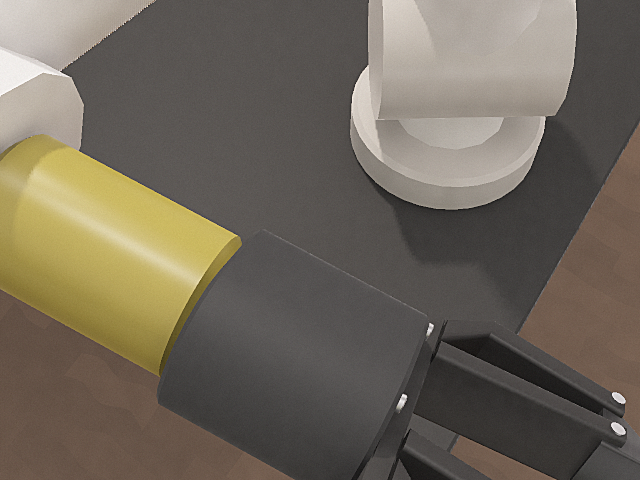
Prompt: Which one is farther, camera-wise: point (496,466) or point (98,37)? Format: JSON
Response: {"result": "point (496,466)"}

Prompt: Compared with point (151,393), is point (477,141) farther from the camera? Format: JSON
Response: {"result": false}

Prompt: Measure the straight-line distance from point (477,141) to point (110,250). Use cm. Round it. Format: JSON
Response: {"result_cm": 40}

